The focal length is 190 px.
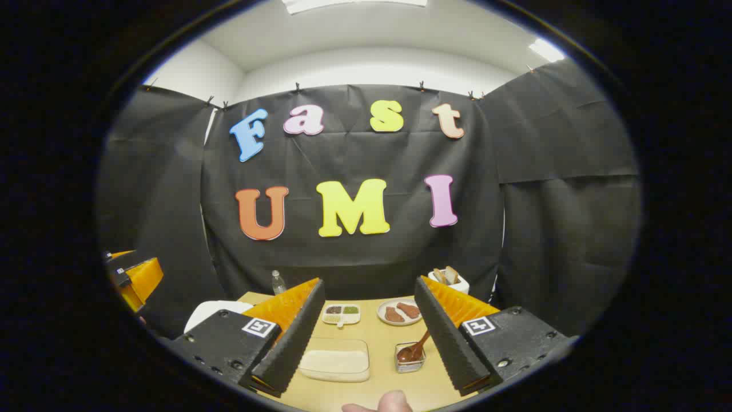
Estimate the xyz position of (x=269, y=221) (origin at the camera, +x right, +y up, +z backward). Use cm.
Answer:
(-52.2, -7.3, -88.4)

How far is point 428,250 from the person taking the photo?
3.121 ft

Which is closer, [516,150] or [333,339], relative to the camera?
[333,339]

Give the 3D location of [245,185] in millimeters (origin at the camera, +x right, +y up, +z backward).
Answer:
(-684, 156, -863)

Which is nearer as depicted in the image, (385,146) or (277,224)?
(277,224)

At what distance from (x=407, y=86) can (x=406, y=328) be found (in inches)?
62.79

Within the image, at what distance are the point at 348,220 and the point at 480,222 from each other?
79.0 cm

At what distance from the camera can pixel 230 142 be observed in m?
0.808

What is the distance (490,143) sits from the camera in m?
1.010

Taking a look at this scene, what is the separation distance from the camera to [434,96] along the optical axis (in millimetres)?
1039

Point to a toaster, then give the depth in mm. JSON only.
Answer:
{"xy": [449, 279], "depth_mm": 682}

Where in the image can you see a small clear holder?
[409,368]

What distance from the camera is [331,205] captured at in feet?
3.071

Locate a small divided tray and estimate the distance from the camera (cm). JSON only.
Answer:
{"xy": [341, 312], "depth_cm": 68.5}

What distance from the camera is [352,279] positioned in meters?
0.905

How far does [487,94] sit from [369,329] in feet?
5.950

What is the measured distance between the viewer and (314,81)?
97.2 centimetres

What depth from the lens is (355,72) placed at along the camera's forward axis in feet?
3.345

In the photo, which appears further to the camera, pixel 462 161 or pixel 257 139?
pixel 462 161

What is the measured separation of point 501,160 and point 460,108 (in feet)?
1.732
